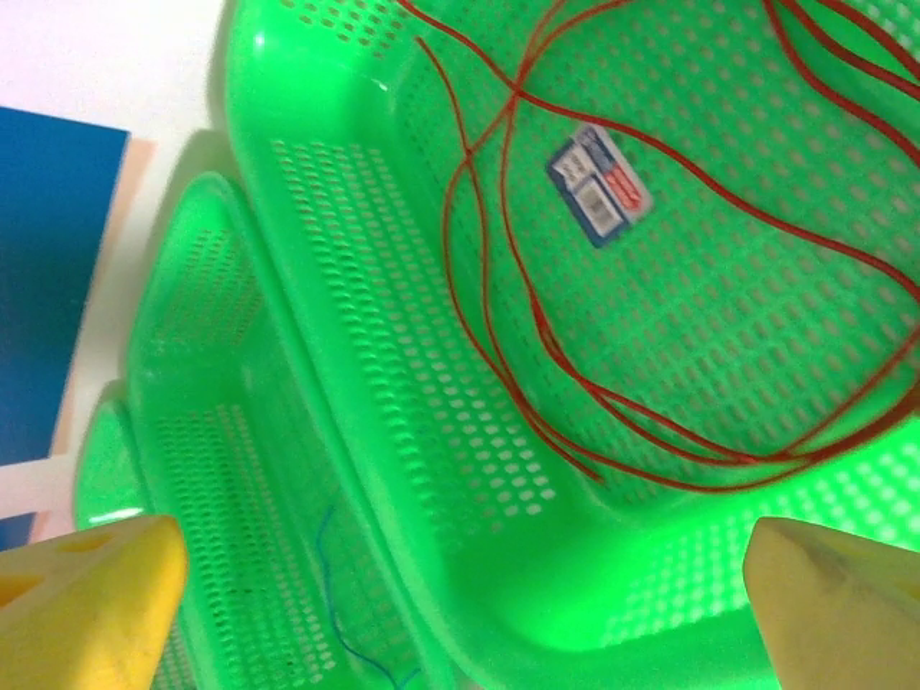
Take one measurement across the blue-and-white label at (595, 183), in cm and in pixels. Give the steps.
Real span ≈ 3.3 cm
Edge pixels: (568, 203), (627, 162)
Apparent span = sqrt((627 - 568)^2 + (203 - 162)^2) = 72 px
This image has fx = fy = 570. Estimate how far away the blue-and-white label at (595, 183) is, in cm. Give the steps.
Depth = focal length * real span / apparent span = 570 * 3.3 / 72 = 26.1 cm
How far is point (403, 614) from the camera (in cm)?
23.4
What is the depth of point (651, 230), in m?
0.25
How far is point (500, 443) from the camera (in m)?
0.28
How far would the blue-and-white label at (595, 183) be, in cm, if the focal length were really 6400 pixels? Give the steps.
Depth = focal length * real span / apparent span = 6400 * 3.3 / 72 = 293.3 cm
